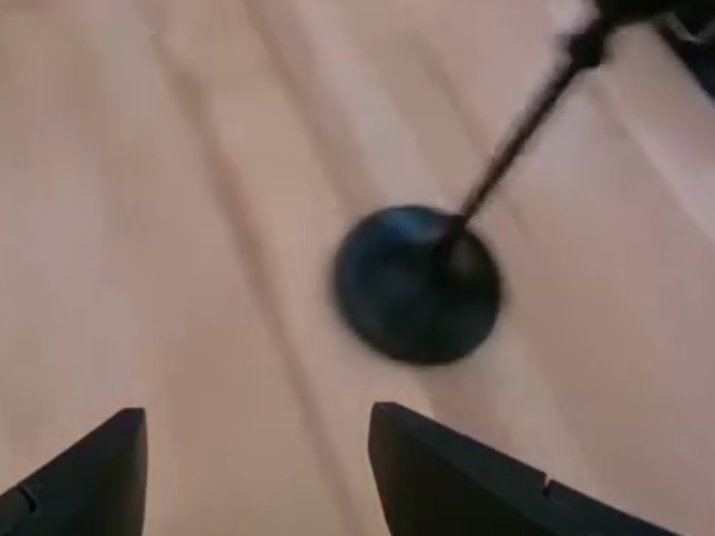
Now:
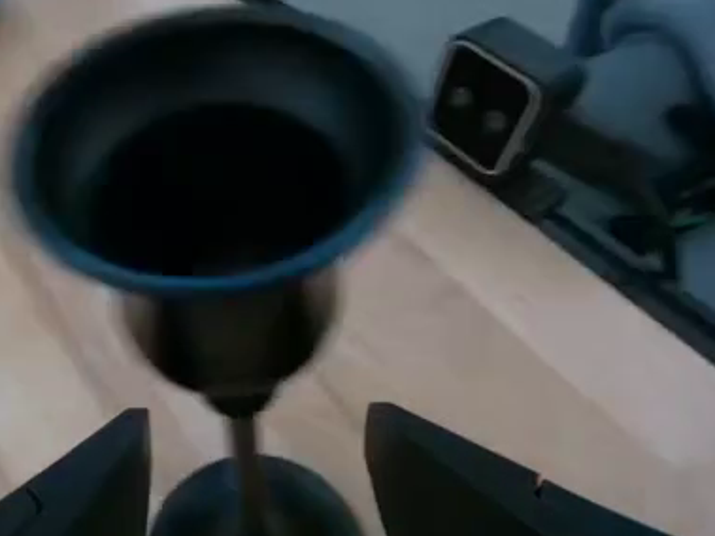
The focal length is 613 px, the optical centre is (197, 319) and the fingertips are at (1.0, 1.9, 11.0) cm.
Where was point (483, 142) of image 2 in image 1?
[698, 9]
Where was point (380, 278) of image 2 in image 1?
[572, 119]
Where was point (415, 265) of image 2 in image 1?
[598, 109]
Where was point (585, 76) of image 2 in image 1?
out of view
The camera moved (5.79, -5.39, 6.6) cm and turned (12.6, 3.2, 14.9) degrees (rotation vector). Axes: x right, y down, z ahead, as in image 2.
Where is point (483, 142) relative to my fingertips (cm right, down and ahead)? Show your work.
Same point in image 1: (698, 9)
Lens distortion: small
Without the rotation = (698, 9) rotated by (-12.6, -3.2, -14.9) degrees = (534, 75)
Parallax in y = 75 - 142 = -67 px
Pixels from centre = 75 - 319 = -244 px
Depth = (focal length · move down - pixels from centre · move ahead) / parallax = (613 · (-5.39) - (-244) · 6.6) / (-67) = (-3304.07 - (-1610.4)) / (-67) = -1693.67 / (-67) = 25.3 cm
Right of the camera ≈ 11.9 cm
Down from the camera ≈ -7.4 cm
Offset = (right, down, depth) - fingertips = (11.9, -7.4, 25.3) - (1.0, 1.9, 11.0) = (10.9, -9.3, 14.3) cm
Between the fingers? no
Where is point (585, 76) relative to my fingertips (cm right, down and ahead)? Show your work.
Same point in image 1: out of view, so can't triangulate
Depth ≈ 22.4 cm
Right of the camera ≈ 14.4 cm
Down from the camera ≈ -9.0 cm
Offset = (right, down, depth) - fingertips = (14.4, -9.0, 22.4) - (1.0, 1.9, 11.0) = (13.4, -10.9, 11.4) cm
Between the fingers? no
